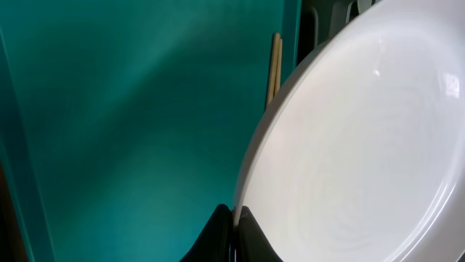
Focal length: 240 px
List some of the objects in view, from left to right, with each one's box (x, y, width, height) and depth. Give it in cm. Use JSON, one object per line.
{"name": "teal plastic tray", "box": [0, 0, 299, 262], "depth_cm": 24.7}
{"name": "wooden chopstick", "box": [274, 39, 9, 56], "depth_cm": 30.5}

